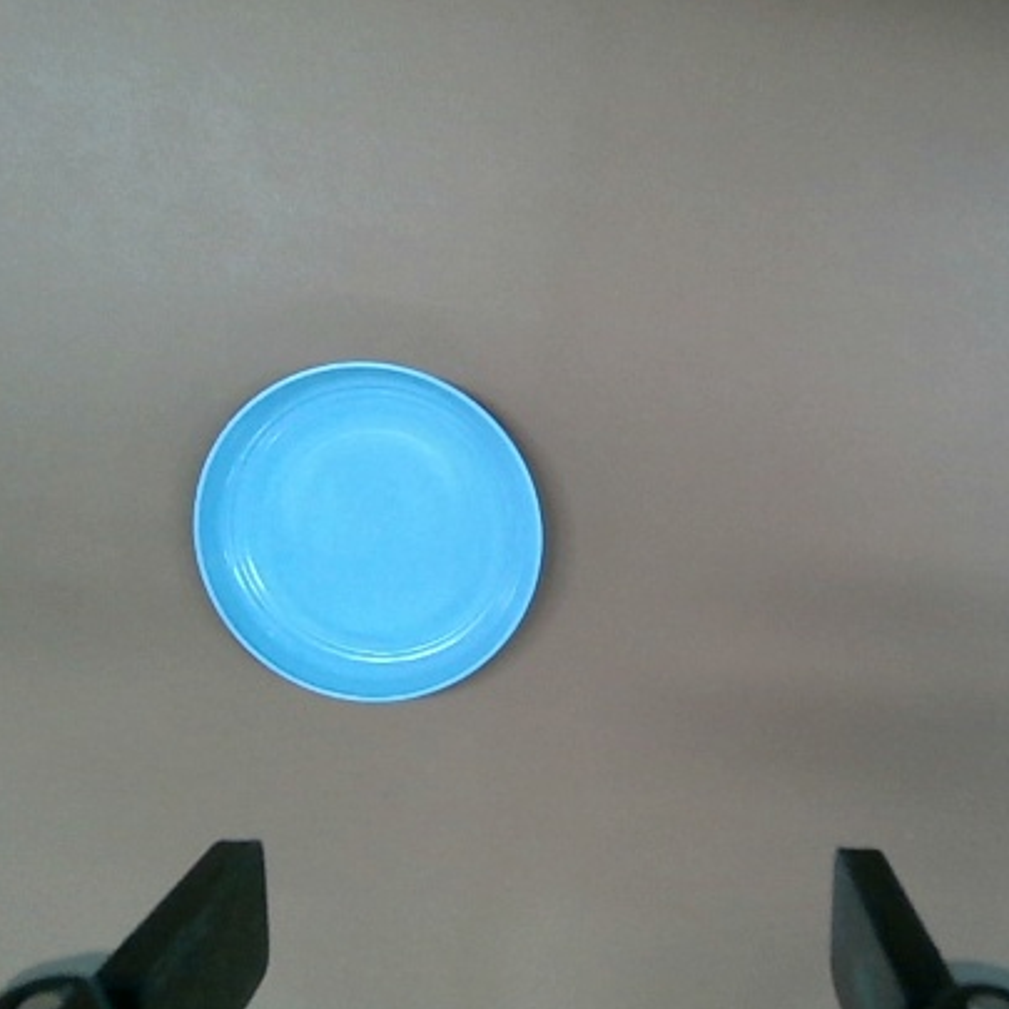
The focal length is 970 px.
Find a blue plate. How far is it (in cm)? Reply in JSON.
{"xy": [369, 521], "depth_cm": 56.5}
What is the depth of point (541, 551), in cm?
55.1
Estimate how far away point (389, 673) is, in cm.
57.1
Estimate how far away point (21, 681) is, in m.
0.582
